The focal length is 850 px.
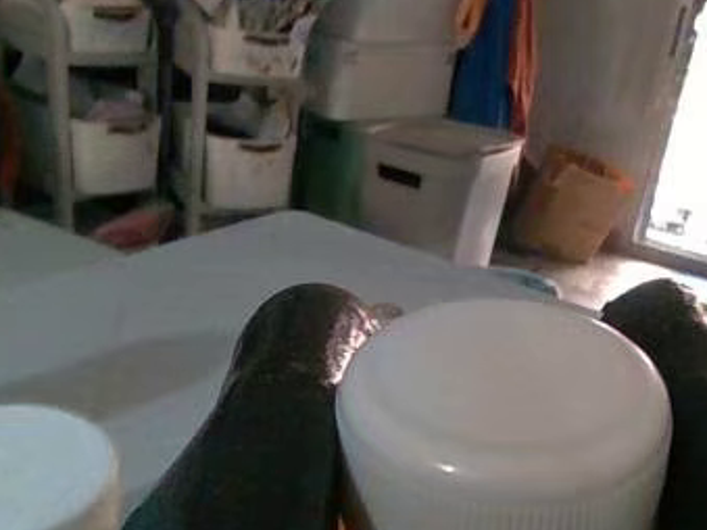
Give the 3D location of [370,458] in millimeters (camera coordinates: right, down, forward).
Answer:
(1, 15, 63)

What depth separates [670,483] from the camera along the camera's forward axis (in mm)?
67

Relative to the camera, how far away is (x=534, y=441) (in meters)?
0.061

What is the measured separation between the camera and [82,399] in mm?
424

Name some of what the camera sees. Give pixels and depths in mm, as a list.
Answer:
- white cap (503, 460): 60 mm

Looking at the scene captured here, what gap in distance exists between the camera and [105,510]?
0.145 metres

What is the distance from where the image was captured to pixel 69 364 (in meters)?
0.458

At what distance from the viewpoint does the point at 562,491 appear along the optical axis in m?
0.059

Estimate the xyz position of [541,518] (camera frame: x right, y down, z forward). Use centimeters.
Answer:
(1.3, 1.8, 5.9)

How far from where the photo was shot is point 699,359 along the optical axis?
0.074 meters

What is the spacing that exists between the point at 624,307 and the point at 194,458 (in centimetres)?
4.6

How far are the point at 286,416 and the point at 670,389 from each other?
33 millimetres

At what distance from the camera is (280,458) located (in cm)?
6.4
